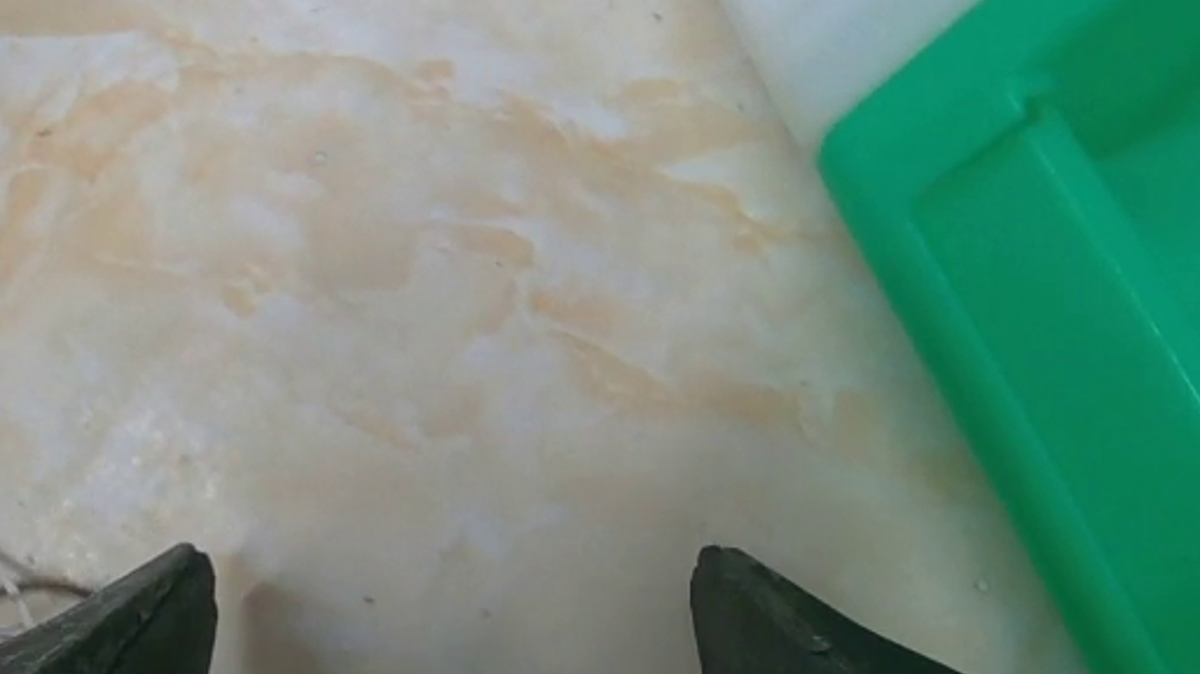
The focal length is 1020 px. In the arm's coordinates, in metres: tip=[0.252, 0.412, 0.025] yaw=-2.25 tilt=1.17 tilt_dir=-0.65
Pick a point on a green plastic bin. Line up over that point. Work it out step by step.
Green plastic bin: at (1156, 174)
Spot straight below the gripper: (464, 583)
Offset right in the image ≈ 0.113 m
Offset up in the image ≈ 0.063 m
Image right, in the arm's axes = (cos(yaw), sin(yaw)) = (cos(-2.25), sin(-2.25)) = (-0.628, -0.778)
Image up, in the arm's axes = (-sin(yaw), cos(yaw)) = (0.778, -0.628)
Move = offset right * image right + offset up * image up = 0.113 * (-0.628, -0.778) + 0.063 * (0.778, -0.628) = (-0.022, -0.127) m
Target = tip + move = (0.252, 0.412) + (-0.022, -0.127) = (0.230, 0.285) m
Distance to move = sqrt((-0.022)^2 + (-0.127)^2) = 0.129 m
Lined up already (within 0.02 m)? 0.129 >= 0.02, so no
